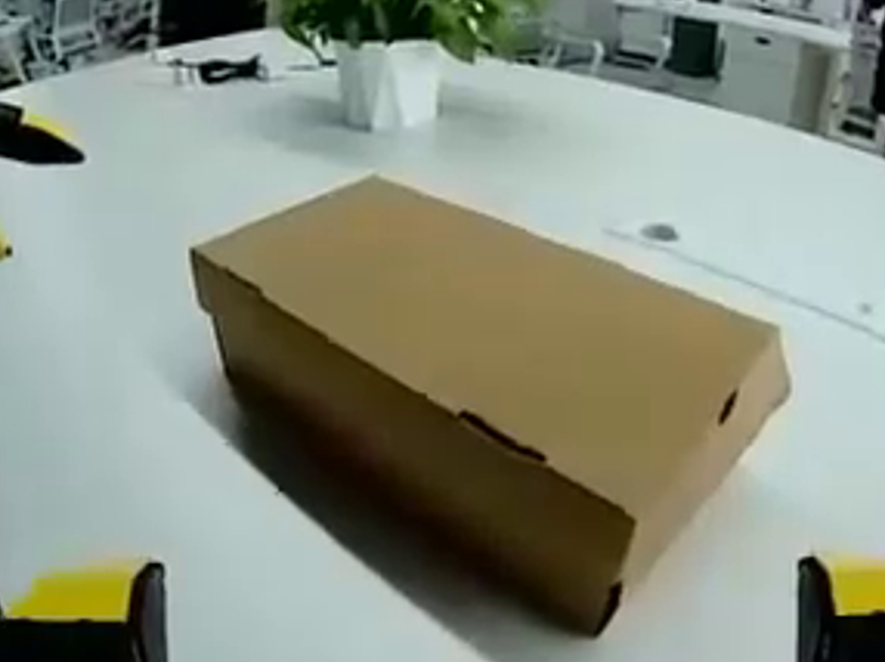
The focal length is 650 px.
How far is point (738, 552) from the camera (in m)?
0.295
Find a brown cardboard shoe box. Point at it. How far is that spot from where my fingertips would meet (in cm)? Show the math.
Where the fingertips would meet: at (535, 550), depth ≈ 12.8 cm
Brown cardboard shoe box: at (533, 394), depth ≈ 26.3 cm
Ahead = object depth − fingertip depth = 26.3 − 12.8 = 13.5 cm
Right of the fingertips ≈ 1.0 cm
Down from the fingertips ≈ -1.1 cm
Total distance = √(ahead² + right² + down²) = √(13.5² + 1.0² + (-1.1)²) = 13.6 cm
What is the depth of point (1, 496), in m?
0.292
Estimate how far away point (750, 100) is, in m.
3.043
